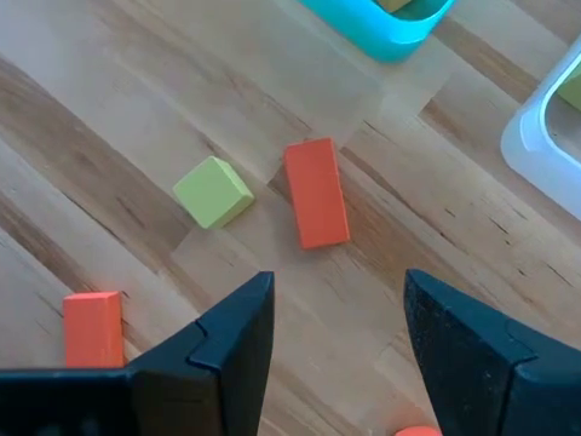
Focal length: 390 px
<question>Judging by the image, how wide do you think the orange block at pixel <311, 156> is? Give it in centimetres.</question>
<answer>approximately 2.9 centimetres</answer>
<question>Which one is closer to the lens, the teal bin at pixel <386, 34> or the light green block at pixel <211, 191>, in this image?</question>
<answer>the teal bin</answer>
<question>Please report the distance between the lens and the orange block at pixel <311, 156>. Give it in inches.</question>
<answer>approximately 8.9 inches</answer>
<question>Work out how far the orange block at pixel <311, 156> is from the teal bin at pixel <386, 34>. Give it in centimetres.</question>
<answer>approximately 7.5 centimetres</answer>
